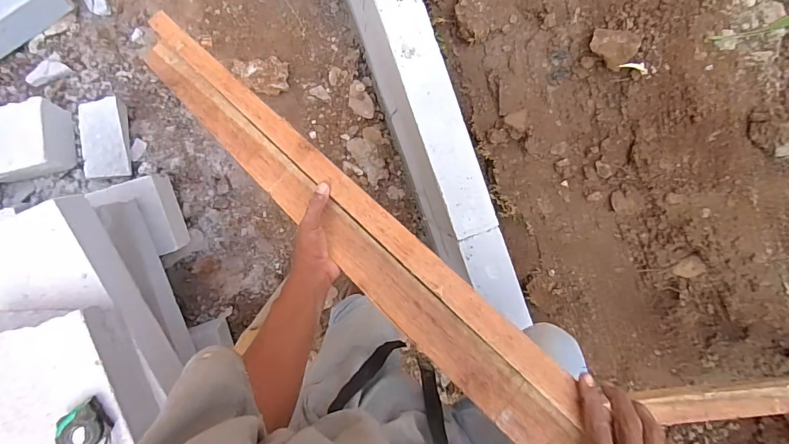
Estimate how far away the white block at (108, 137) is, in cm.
110.5
